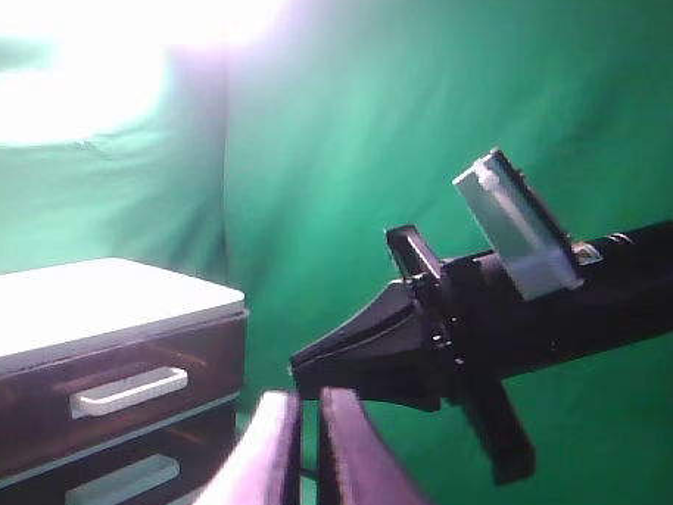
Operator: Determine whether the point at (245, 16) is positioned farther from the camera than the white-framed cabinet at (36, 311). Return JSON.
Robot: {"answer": true}
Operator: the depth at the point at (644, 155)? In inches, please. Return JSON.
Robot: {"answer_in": 27.0}
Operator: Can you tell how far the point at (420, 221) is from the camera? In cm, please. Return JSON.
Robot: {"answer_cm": 82.0}
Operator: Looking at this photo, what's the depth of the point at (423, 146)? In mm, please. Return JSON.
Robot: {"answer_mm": 803}
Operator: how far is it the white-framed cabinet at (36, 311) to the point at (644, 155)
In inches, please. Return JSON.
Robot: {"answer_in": 22.6}
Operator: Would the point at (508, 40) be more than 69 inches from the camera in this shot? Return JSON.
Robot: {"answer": false}
